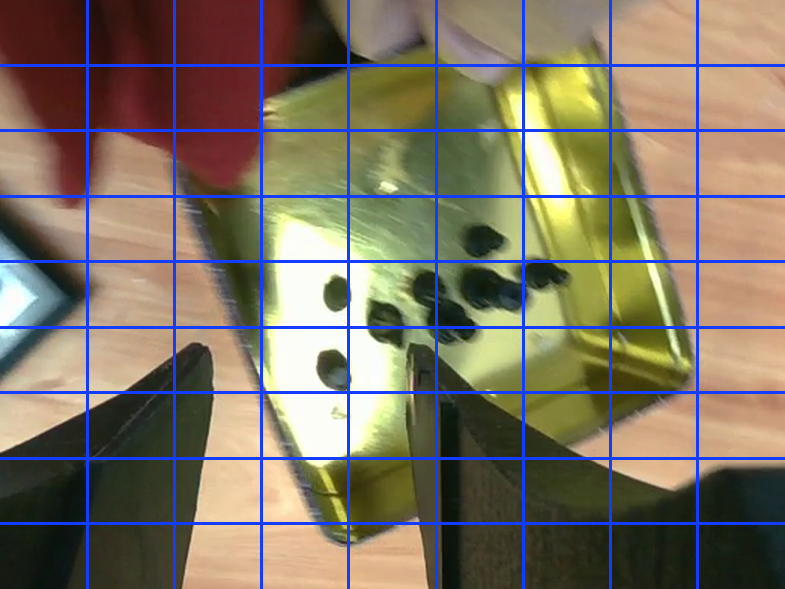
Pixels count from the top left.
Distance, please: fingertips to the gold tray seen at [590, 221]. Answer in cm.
20.9 centimetres
